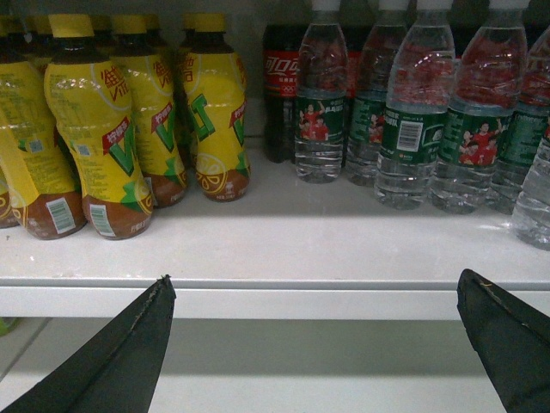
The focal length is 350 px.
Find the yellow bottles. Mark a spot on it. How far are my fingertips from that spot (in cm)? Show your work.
Where the fingertips would meet: at (312, 293), depth: about 10.0 cm
Yellow bottles: at (103, 128), depth: about 29.7 cm
Forward = object depth - fingertip depth = 29.7 - 10.0 = 19.7 cm
Right of the fingertips: about -16.4 cm
Down from the fingertips: about -9.8 cm
Straight-line distance = sqrt(forward^2 + right^2 + down^2) = sqrt(19.7^2 + (-16.4)^2 + (-9.8)^2) = 27.4 cm
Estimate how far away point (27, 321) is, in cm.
55.6
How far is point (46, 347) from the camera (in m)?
0.542
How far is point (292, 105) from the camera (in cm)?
47.1
